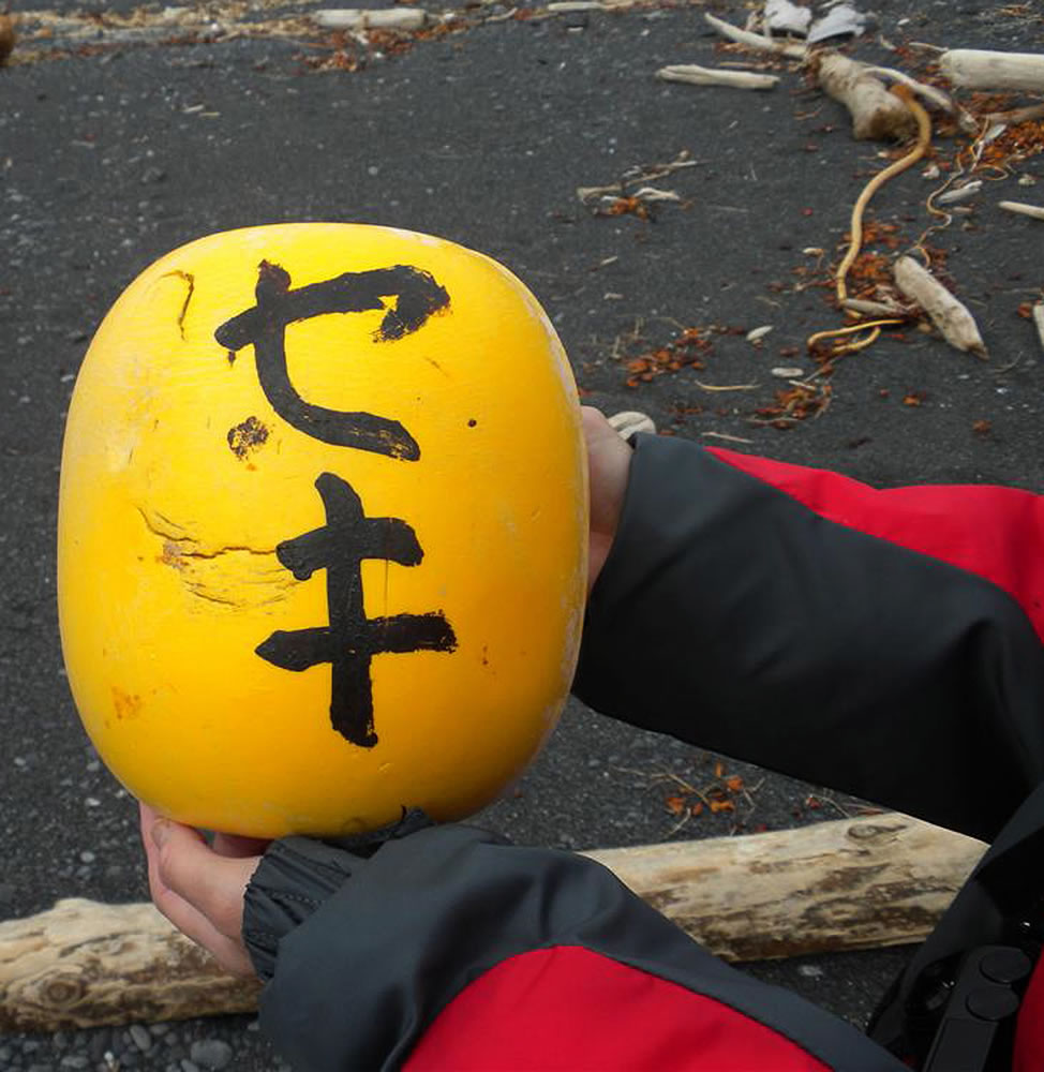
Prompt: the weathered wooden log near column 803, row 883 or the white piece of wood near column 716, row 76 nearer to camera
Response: weathered wooden log

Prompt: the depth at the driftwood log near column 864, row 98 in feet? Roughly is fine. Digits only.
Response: 14

